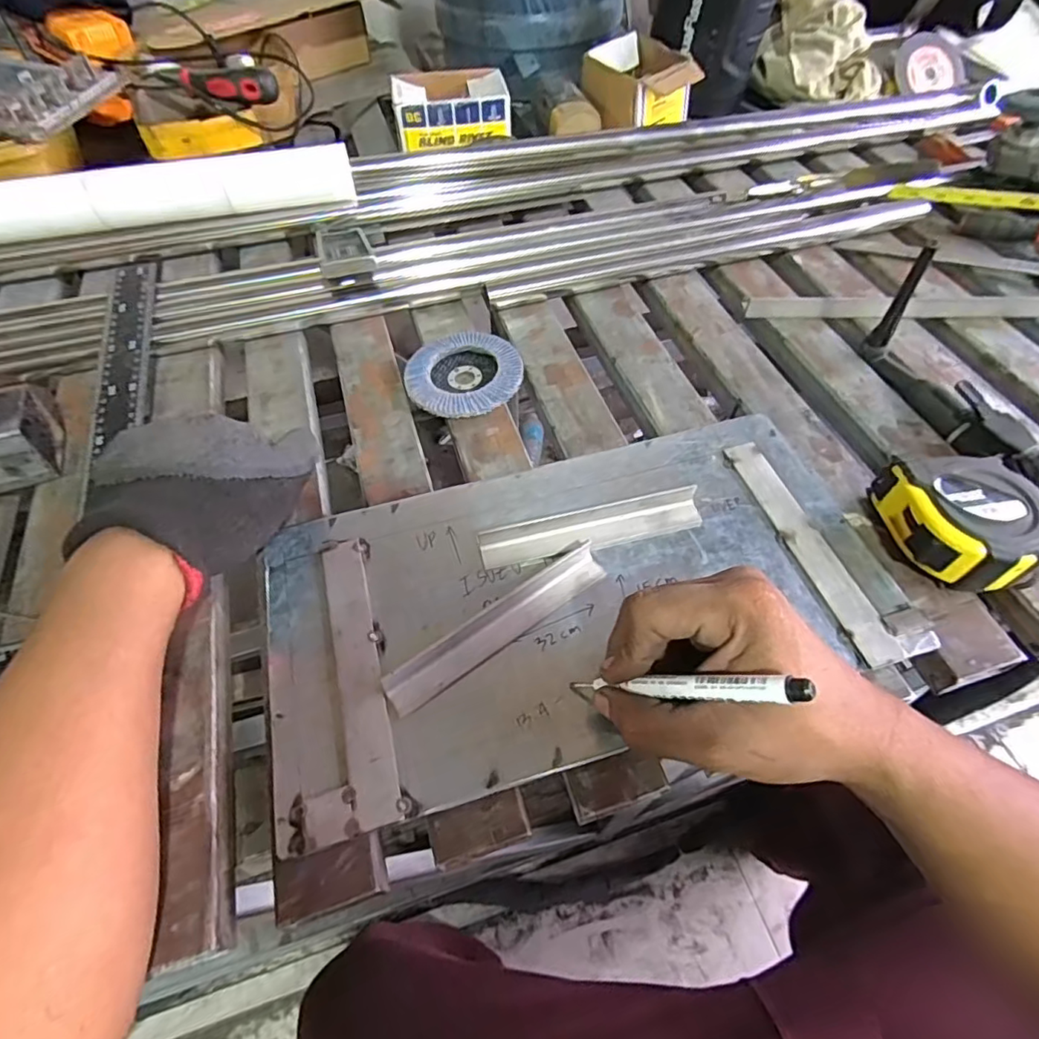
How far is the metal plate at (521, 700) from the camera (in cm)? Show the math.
Edges: (272, 807), (936, 635)
True size: about 43.1 cm
Size in the image = sqrt((936 - 272)^2 + (807 - 635)^2) = 686 px
Focal length: about 570 px
Distance from the camera = focal length * true size / size in the image = 570 * 43.1 / 686 = 35.8 cm
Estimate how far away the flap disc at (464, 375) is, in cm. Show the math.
Edges: (403, 375), (524, 375)
True size: about 10.2 cm
Size in the image = 524 - 403 = 121 px
Distance from the camera = focal length * true size / size in the image = 570 * 10.2 / 121 = 48.0 cm
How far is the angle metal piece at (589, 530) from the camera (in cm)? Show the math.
Edges: (480, 553), (696, 506)
True size: about 14.7 cm
Size in the image = sqrt((696 - 480)^2 + (553 - 506)^2) = 221 px
Distance from the camera = focal length * true size / size in the image = 570 * 14.7 / 221 = 37.9 cm
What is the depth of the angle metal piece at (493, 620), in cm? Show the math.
Edges: (387, 702), (595, 559)
True size: about 15.0 cm
Size in the image = sqrt((595 - 387)^2 + (702 - 559)^2) = 252 px
Distance from the camera = focal length * true size / size in the image = 570 * 15.0 / 252 = 33.9 cm
